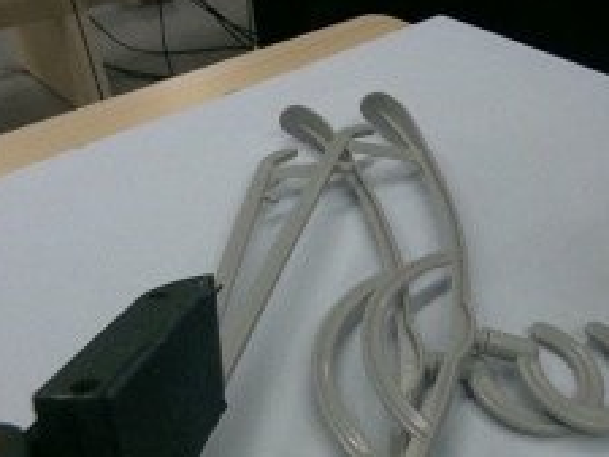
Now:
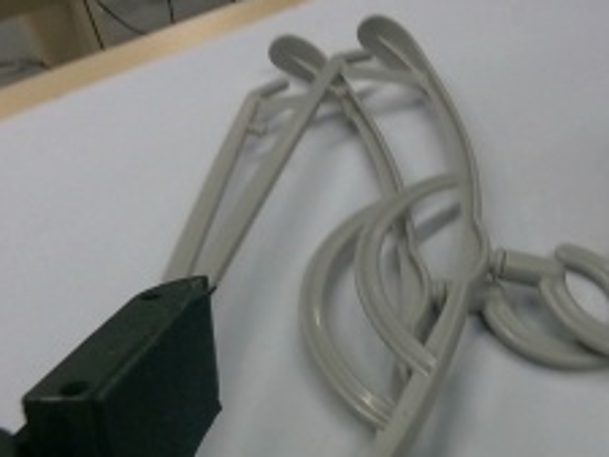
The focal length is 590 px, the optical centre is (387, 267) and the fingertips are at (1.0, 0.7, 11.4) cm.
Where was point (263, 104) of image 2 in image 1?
[276, 171]
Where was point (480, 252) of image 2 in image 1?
[468, 330]
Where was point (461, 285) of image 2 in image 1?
[454, 354]
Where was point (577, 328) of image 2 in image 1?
[546, 401]
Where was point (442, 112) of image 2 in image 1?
[436, 190]
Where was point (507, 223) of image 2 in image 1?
[491, 301]
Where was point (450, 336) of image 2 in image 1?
[445, 401]
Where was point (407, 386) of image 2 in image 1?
[406, 449]
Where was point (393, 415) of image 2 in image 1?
out of view
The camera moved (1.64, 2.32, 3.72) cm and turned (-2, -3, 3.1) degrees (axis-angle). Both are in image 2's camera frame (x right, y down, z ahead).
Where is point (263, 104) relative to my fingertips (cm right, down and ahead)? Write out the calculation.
Same point in image 1: (276, 171)
Lens distortion: small
Without the rotation = (276, 171) rotated by (2, 3, -3.1) degrees = (302, 156)
Shift in y = 156 − 104 = 52 px
Pixels from centre = 156 − 267 = -111 px
Depth = (focal length × move down − pixels from centre × move ahead) / shift = (590 × 2.32 − (-111) × 3.72) / 52 = (1368.8 − (-412.92)) / 52 = 1781.72 / 52 = 34.3 cm
Right of the camera ≈ -7.2 cm
Down from the camera ≈ -9.6 cm
From the fingertips = (right, down, depth) − fingertips = (-7.2, -9.6, 34.3) − (1.0, 0.7, 11.4) = (-8.2, -10.3, 22.9) cm
Between the fingers? no
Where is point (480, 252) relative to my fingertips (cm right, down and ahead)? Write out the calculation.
Same point in image 1: (468, 330)
Lens distortion: small
Without the rotation = (468, 330) rotated by (2, 3, -3.1) degrees = (502, 304)
Shift in y = 304 − 252 = 52 px
Pixels from centre = 304 − 267 = 37 px
Depth = (focal length × move down − pixels from centre × move ahead) / shift = (590 × 2.32 − 37 × 3.72) / 52 = (1368.8 − 137.64) / 52 = 1231.16 / 52 = 23.7 cm
Right of the camera = (x − centre x) × depth / focal length = (480 − 387) × 23.7 / 590 = 3.7 cm
Down from the camera = (y − centre y) × depth / focal length = (252 − 267) × 23.7 / 590 = -0.6 cm
From the fingertips = (right, down, depth) − fingertips = (3.7, -0.6, 23.7) − (1.0, 0.7, 11.4) = (2.7, -1.3, 12.3) cm
Between the fingers? no
